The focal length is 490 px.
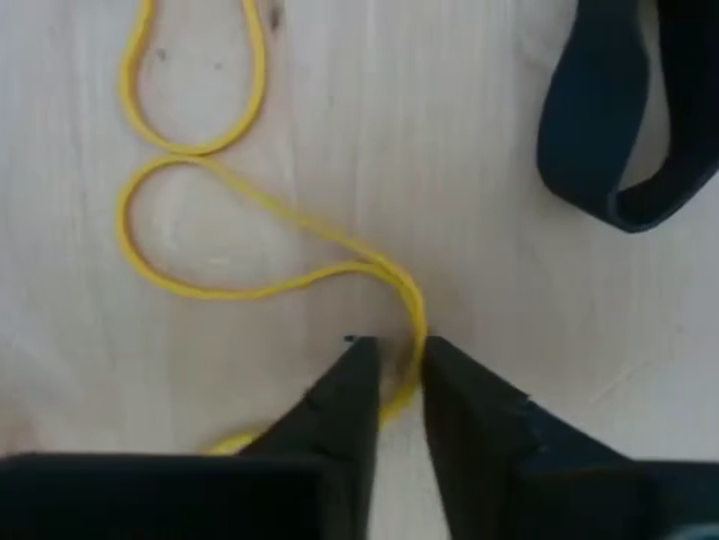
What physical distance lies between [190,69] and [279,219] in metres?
0.033

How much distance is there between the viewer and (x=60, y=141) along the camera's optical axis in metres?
0.096

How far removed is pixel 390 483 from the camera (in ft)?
0.351

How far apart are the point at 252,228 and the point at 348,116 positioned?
0.029 meters

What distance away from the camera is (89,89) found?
0.309 feet

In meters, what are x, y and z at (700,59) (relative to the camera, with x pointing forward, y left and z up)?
(0.084, -0.059, 0.036)

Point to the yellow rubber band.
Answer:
(205, 210)

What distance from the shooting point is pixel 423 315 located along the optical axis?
0.099 meters

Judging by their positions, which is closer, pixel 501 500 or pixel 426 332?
pixel 501 500

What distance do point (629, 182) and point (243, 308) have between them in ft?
0.263

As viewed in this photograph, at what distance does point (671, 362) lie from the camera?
9.9cm

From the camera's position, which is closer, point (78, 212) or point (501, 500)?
point (501, 500)

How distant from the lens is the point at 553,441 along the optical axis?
0.062m

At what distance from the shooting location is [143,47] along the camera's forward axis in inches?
3.63

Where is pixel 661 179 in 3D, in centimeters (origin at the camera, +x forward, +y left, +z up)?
(8.9, -5.5, 1.7)

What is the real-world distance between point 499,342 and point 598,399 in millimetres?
24

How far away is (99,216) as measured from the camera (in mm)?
99

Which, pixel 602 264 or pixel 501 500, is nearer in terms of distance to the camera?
pixel 501 500
